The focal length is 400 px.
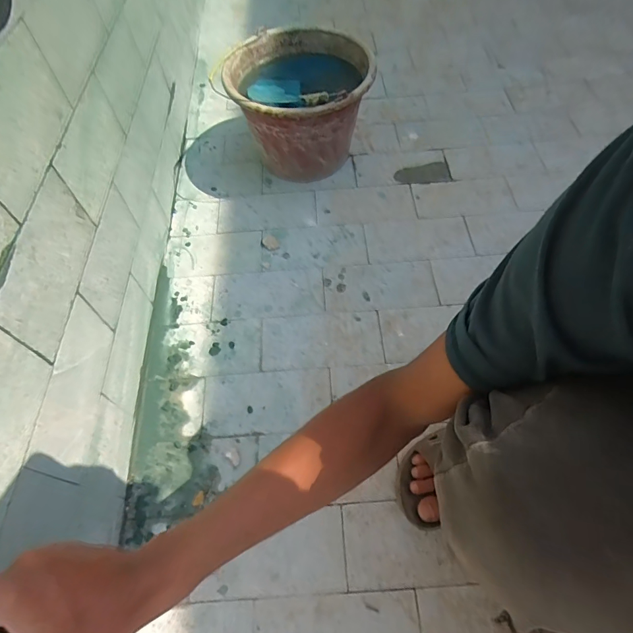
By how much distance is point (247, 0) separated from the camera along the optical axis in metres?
1.25

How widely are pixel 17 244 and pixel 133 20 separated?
54.8 centimetres

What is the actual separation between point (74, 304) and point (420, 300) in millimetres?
522

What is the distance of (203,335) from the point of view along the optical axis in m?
0.69

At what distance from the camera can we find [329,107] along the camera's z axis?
0.67m

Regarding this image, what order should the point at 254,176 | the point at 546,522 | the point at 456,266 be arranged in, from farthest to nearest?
the point at 254,176
the point at 456,266
the point at 546,522

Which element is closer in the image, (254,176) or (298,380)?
(298,380)

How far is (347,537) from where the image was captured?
0.53 metres

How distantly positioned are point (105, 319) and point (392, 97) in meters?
0.83

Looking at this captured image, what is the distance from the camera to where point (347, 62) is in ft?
2.66

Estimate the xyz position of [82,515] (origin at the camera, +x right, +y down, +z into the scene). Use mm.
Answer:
(-271, 231, 463)

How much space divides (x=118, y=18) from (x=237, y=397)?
63.5 cm

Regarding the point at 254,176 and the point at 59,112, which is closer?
the point at 59,112

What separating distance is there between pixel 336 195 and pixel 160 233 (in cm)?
35.9

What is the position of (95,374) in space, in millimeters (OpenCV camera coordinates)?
(-281, 73, 508)

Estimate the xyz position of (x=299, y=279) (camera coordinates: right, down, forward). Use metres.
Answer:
(-0.031, -0.067, 0.735)

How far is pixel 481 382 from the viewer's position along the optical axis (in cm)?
26.7

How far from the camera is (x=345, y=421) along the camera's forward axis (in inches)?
13.32

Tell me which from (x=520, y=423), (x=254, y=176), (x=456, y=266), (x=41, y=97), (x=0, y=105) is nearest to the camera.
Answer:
(x=520, y=423)

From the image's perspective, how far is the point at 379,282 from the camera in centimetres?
72.9

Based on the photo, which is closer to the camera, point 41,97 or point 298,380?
point 41,97

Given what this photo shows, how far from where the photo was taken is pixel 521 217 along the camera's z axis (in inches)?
30.31

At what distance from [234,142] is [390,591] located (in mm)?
914
